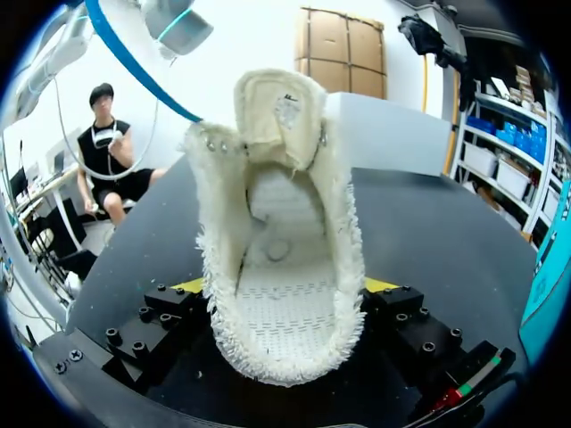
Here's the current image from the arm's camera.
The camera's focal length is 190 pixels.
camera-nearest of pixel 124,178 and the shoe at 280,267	The shoe at 280,267.
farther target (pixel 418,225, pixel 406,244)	Pixel 418,225.
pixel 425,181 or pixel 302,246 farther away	Pixel 425,181.
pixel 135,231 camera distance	165 millimeters.
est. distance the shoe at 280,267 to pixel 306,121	109 millimeters.
